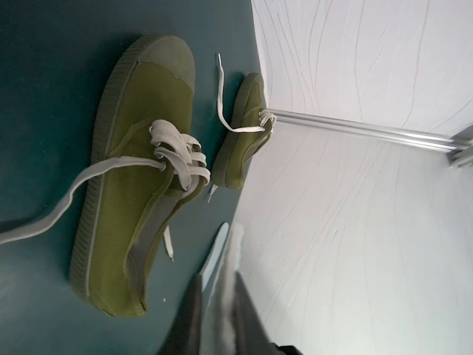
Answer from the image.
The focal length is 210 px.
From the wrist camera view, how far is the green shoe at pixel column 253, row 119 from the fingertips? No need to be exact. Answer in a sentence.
I estimate 0.36 metres.

